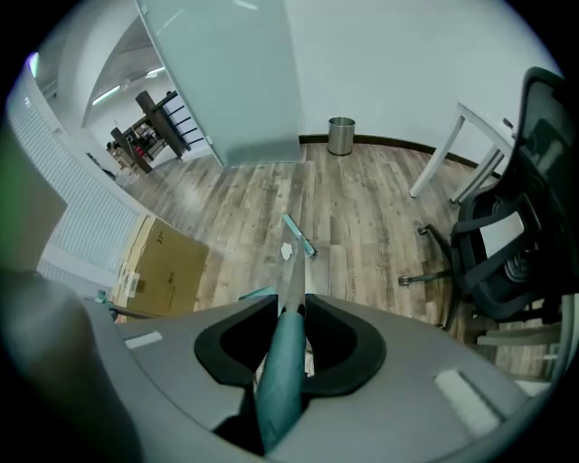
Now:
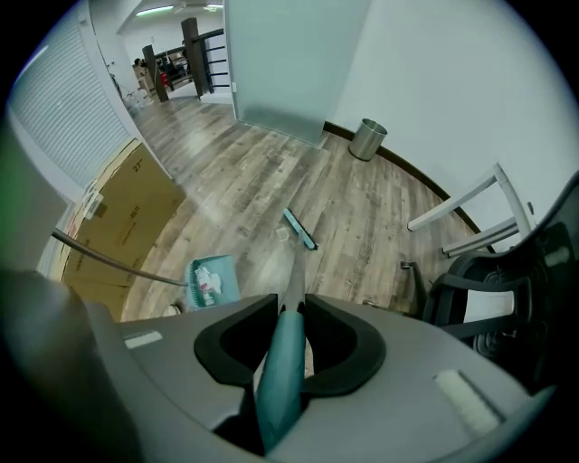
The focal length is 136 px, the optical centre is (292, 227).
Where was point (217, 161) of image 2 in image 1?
[223, 208]
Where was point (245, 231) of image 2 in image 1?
[272, 258]
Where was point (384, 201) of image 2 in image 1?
[379, 182]
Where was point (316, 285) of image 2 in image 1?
[351, 281]
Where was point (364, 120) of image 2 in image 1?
[330, 121]
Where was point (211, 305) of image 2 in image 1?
hidden
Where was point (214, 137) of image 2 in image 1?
[211, 189]
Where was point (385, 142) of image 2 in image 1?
[357, 130]
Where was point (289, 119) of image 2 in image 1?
[268, 148]
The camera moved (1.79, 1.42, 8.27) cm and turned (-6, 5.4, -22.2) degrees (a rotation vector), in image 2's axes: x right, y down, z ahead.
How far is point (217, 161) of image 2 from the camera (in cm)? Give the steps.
In image 1: (223, 208)
Lens distortion: too large to triangulate
Depth by eye ≈ 89.7 cm
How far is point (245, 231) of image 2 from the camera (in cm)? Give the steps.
In image 1: (272, 258)
Lens distortion: small
With the camera's turn undone = (272, 258) rotated by (6, -5.4, 22.2) degrees = (252, 232)
Parallax in x = 252 - 245 = 7 px, too small to triangulate
Depth by eye ≈ 72.0 cm
